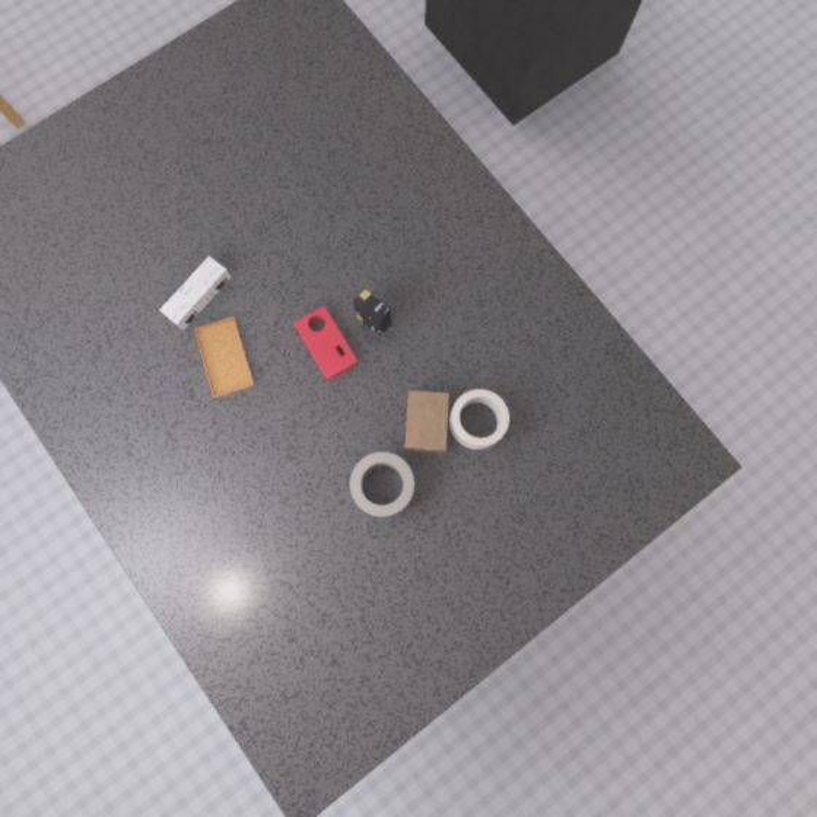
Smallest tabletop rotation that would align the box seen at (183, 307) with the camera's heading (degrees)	36°
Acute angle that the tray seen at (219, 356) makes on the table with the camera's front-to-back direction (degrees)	21°
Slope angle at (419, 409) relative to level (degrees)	0°
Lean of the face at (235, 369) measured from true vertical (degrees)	90°
